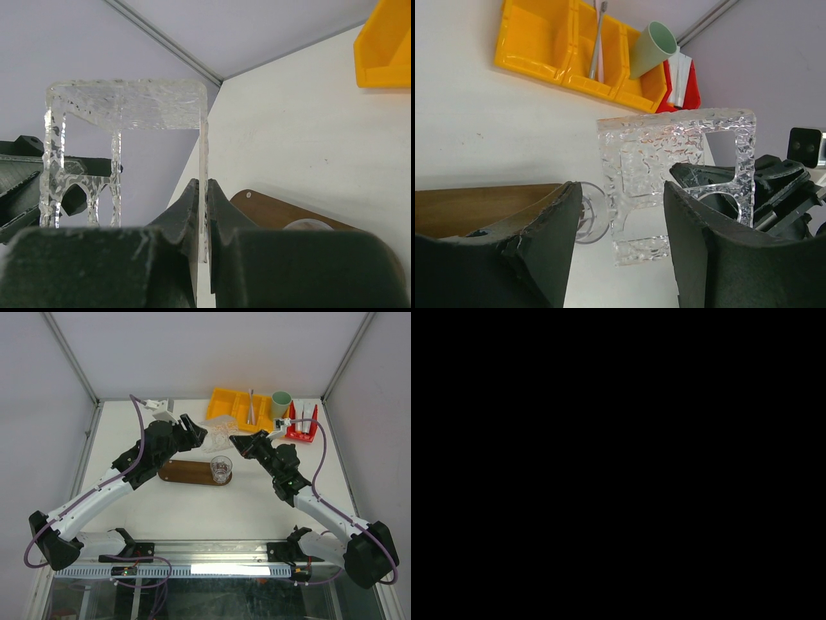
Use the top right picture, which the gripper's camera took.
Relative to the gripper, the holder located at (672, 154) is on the right.
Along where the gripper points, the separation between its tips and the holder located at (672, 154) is 0.030 m.
